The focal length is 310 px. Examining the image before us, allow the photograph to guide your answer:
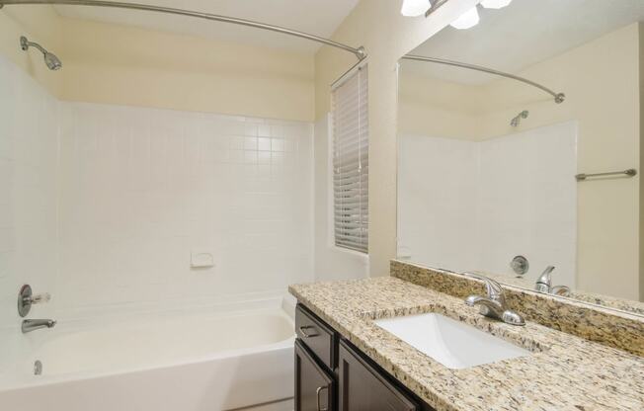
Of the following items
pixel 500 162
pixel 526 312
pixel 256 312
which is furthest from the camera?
pixel 256 312

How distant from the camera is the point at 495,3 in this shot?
1.13 meters

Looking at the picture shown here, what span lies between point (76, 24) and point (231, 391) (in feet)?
8.42

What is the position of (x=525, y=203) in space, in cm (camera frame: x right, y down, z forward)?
(69, -1, 105)

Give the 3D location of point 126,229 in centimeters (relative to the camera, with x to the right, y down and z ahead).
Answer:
(-141, 17, 224)

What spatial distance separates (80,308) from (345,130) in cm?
221

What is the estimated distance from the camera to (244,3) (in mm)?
2010

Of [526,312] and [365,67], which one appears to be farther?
[365,67]

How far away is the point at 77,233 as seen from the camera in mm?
2137

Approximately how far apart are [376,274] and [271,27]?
149 cm

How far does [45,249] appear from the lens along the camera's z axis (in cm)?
195

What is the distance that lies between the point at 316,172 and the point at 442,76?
1.45 metres

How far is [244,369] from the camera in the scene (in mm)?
1626

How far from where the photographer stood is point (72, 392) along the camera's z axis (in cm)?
138

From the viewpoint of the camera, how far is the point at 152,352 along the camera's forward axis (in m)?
2.13

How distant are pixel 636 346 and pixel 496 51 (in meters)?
0.99

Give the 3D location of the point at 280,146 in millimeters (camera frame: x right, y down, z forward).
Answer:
(-359, -503, 2654)

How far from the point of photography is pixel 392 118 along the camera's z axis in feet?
5.34

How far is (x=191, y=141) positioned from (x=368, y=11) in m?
1.55

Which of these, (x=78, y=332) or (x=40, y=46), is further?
(x=78, y=332)

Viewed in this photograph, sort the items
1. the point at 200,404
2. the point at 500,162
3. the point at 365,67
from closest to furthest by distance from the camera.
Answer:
the point at 500,162, the point at 200,404, the point at 365,67

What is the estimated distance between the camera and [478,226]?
124 cm

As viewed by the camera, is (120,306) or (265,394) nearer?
(265,394)
